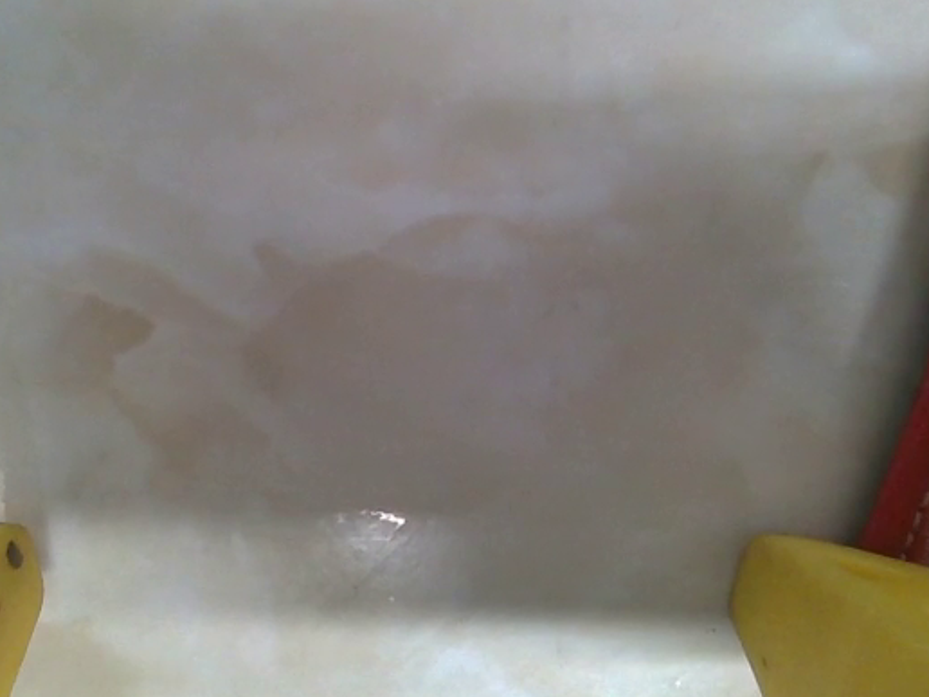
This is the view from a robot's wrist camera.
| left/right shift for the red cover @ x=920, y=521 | 0.063 metres to the right |
